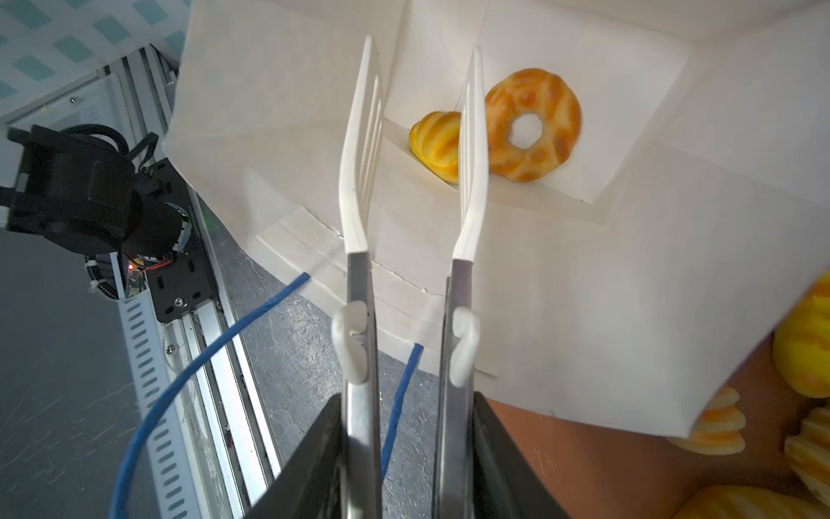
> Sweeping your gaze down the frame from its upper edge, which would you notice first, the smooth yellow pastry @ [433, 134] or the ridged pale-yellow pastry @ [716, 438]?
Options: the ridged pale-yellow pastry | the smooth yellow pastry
the smooth yellow pastry
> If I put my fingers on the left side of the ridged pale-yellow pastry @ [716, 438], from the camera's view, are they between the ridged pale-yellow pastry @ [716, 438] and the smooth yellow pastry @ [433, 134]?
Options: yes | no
yes
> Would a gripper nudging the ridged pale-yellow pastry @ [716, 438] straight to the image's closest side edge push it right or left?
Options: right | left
right
